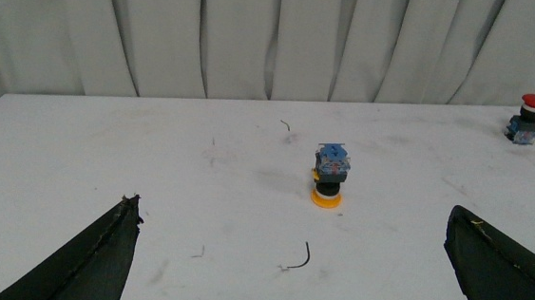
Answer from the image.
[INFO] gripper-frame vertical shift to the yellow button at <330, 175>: down 20.2 cm
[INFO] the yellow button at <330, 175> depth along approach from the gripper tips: 27.1 cm
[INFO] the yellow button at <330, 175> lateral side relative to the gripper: right
